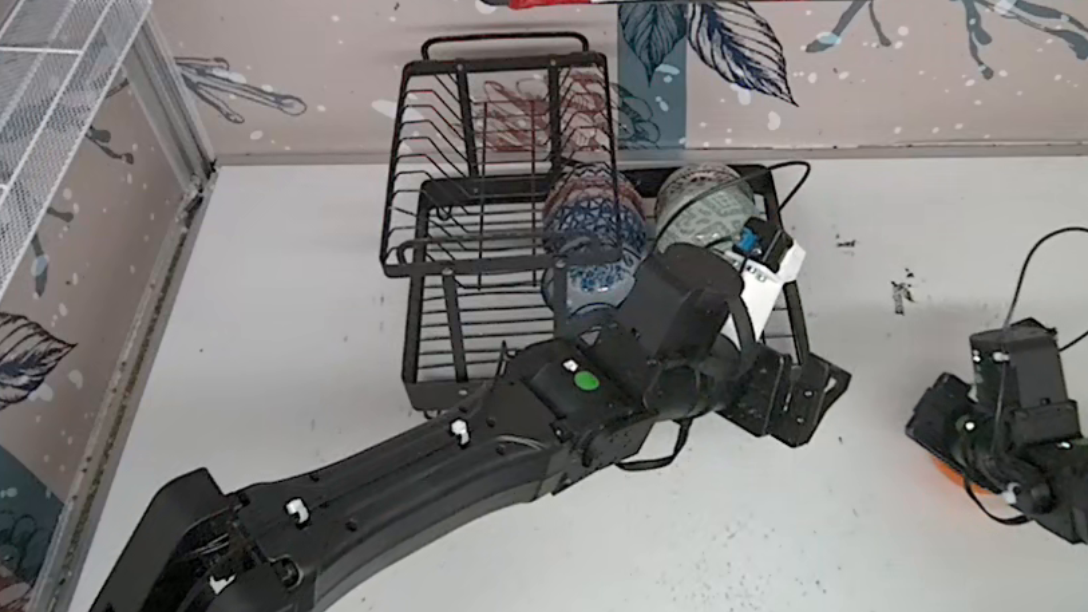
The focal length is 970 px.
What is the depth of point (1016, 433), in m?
0.729
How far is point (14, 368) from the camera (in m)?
0.924
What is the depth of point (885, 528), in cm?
92.8
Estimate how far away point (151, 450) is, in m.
0.995
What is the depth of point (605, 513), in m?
0.935
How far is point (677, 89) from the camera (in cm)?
122.6
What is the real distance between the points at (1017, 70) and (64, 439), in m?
1.170
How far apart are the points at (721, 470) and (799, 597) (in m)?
0.140
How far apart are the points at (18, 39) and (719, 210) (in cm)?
71.7
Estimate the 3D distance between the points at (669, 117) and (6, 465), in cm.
81.8
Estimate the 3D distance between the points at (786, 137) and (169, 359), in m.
0.788
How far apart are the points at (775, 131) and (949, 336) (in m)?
0.356
